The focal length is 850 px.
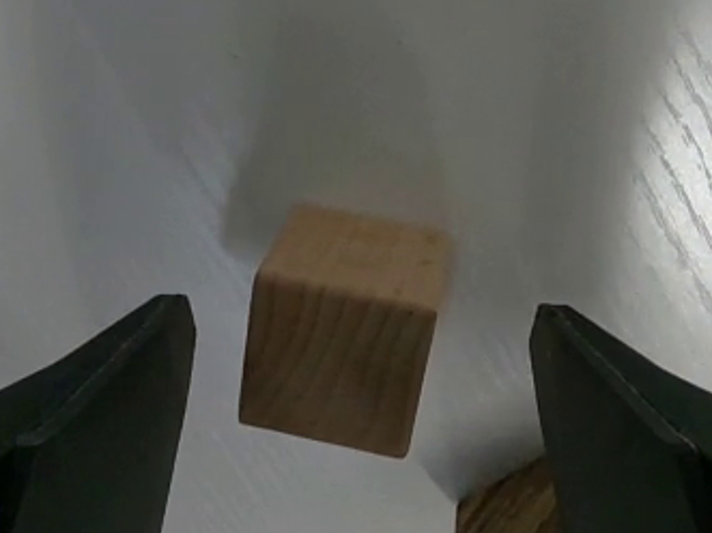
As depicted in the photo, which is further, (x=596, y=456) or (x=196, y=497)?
(x=196, y=497)

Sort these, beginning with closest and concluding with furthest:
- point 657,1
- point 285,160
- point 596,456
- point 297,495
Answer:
point 596,456
point 657,1
point 285,160
point 297,495

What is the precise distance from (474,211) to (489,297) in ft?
0.059

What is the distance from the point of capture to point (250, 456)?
18.7 cm

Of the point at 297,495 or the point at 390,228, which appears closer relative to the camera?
the point at 390,228

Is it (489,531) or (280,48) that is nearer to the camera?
(280,48)

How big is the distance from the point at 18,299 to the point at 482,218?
98mm

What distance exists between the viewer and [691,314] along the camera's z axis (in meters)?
0.157

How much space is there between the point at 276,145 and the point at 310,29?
23 mm

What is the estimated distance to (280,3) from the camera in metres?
0.143

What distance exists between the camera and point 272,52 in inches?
5.79

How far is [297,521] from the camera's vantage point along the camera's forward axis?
0.634 feet

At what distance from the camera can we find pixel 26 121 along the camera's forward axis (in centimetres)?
16.0

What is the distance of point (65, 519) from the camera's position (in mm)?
92

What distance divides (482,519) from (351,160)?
0.078 m

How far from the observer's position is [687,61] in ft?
0.450

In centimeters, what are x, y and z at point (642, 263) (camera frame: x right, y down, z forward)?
(5.2, -0.1, 15.4)

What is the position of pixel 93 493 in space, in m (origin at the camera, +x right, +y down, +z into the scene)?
(-0.030, 0.026, 0.100)

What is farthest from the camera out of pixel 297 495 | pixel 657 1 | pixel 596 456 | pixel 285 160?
pixel 297 495

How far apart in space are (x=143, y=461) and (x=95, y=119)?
2.71 inches

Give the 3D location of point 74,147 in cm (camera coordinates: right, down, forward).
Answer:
(-5.4, -2.3, 16.1)

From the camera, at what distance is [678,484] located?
8.0 cm

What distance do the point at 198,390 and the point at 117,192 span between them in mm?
46
